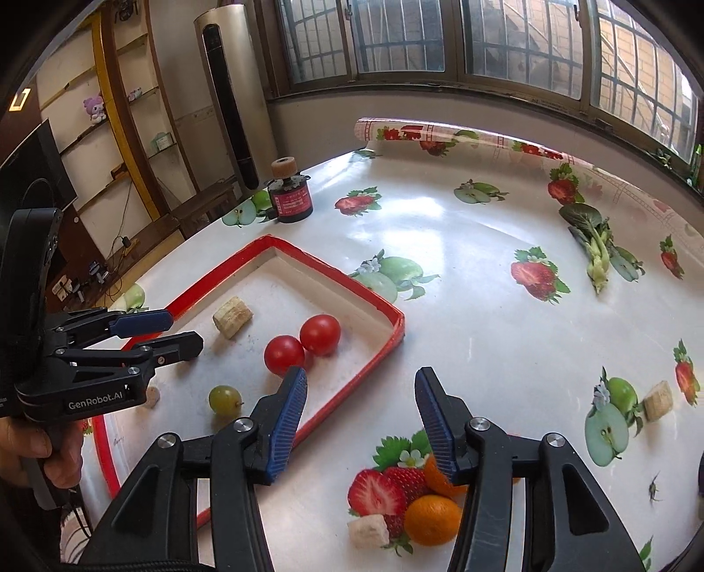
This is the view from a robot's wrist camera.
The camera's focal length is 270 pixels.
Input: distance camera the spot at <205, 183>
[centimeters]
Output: 169.7 centimeters
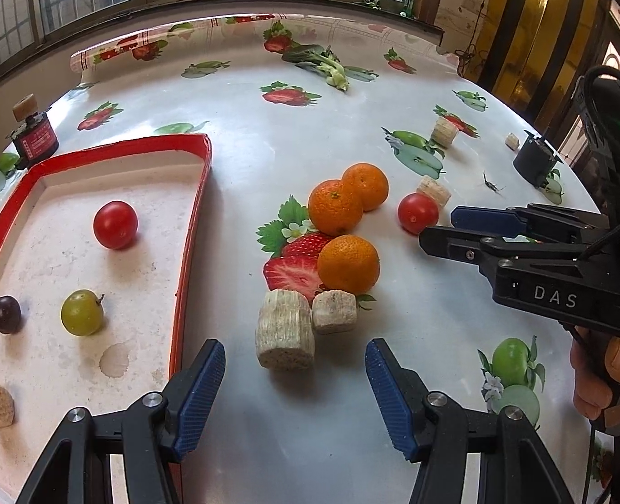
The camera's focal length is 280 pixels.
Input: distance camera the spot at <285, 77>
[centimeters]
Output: 36.2 centimeters
